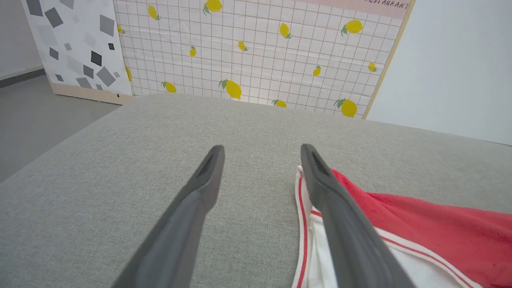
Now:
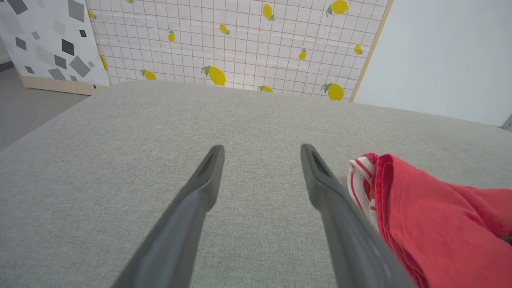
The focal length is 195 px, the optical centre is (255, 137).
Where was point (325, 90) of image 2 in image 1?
[338, 105]
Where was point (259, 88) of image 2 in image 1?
[273, 101]
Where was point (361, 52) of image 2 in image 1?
[374, 69]
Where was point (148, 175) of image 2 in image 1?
[177, 183]
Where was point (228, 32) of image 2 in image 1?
[246, 48]
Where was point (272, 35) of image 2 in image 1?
[288, 52]
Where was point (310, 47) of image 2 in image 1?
[324, 64]
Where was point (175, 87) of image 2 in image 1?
[198, 101]
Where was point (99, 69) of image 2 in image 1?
[124, 79]
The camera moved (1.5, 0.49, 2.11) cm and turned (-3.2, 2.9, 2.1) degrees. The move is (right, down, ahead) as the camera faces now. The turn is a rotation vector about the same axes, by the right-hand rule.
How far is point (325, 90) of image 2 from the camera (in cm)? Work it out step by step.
In image 1: (338, 105)
Lens distortion: small
Corrected for the turn = (338, 105) rotated by (3.2, -2.9, -2.1) degrees = (326, 92)
Disparity in y = 92 - 90 = 2 px, too small to triangulate
Estimated depth ≈ 95.7 cm
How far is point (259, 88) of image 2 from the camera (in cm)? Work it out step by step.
In image 1: (273, 101)
Lens distortion: small
Corrected for the turn = (273, 101) rotated by (3.2, -2.9, -2.1) degrees = (262, 89)
Disparity in x = 262 - 259 = 3 px, too small to triangulate
Estimated depth ≈ 97.2 cm
